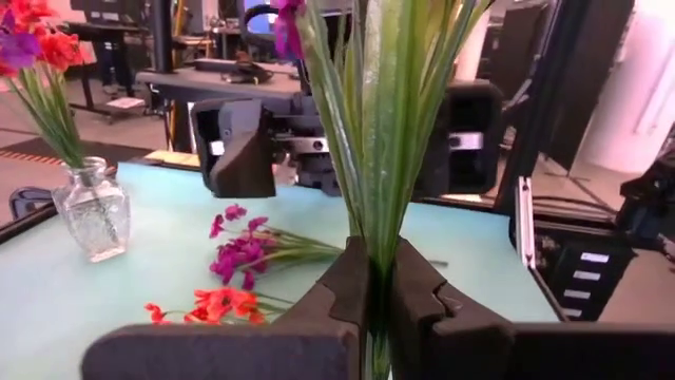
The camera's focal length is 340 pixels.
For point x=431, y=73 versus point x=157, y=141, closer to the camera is point x=431, y=73.
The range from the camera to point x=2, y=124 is 3.459 meters.
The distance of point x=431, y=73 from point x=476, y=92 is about 0.109 meters.
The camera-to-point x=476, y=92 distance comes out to 0.185 meters.
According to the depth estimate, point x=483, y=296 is 0.453 meters from the camera.
